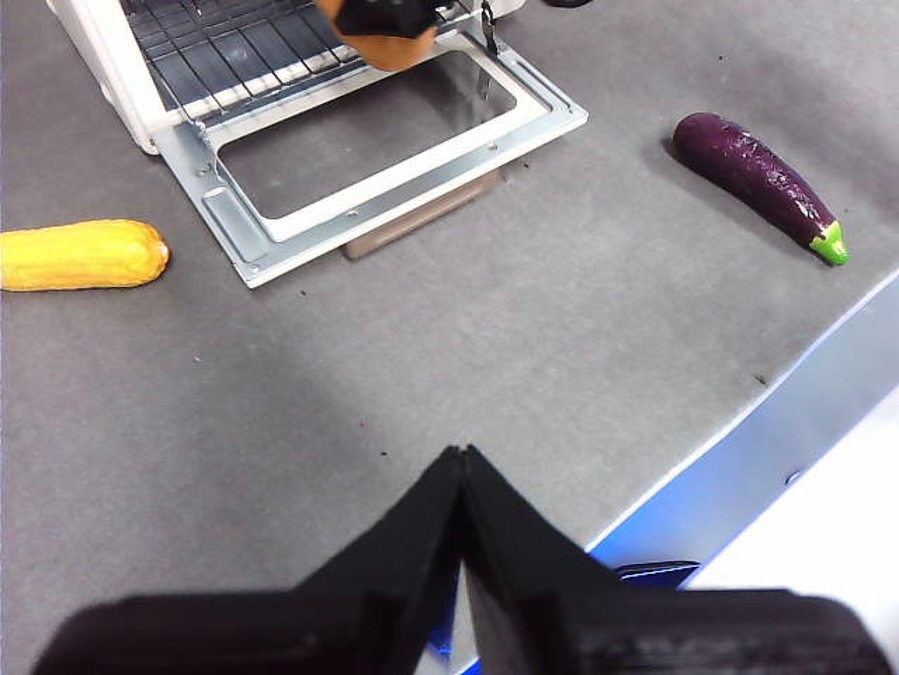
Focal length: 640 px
<question>Check the length of the dark purple eggplant at pixel (759, 175).</question>
<answer>It comes to about 15.4 cm.</answer>
<question>Let me check the distance from the dark purple eggplant at pixel (759, 175) to the bumpy yellow vegetable at pixel (83, 253).</question>
<answer>It comes to 49.3 cm.</answer>
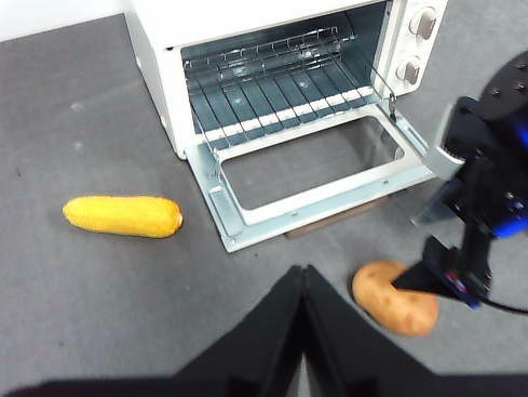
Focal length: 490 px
<question>Check the length of the bumpy yellow-orange vegetable at pixel (122, 215).</question>
<answer>It comes to about 13.6 cm.</answer>
<question>Let me check the distance from the bumpy yellow-orange vegetable at pixel (122, 215) to the potato at pixel (393, 296).</question>
<answer>It comes to 30.8 cm.</answer>
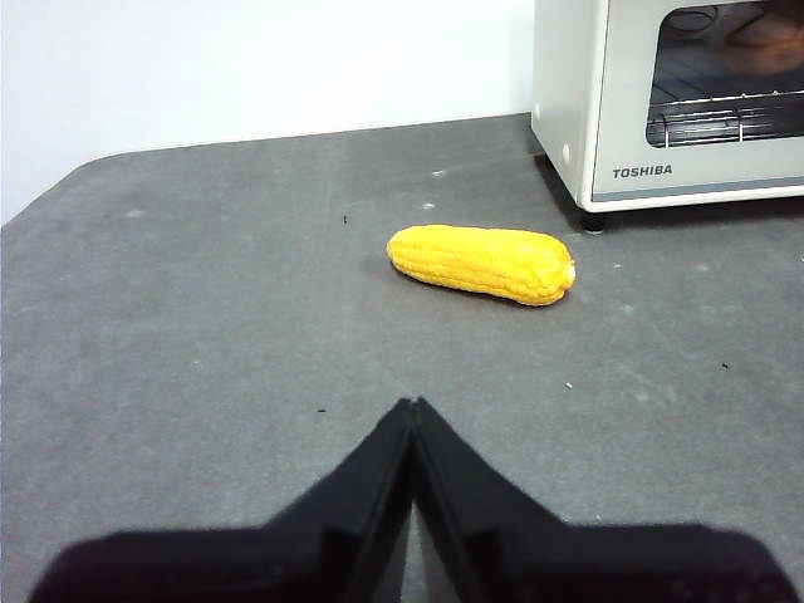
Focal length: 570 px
<question>Check the length of the elongated bumpy yellow-orange vegetable at pixel (481, 263).</question>
<answer>It comes to about 13.2 cm.</answer>
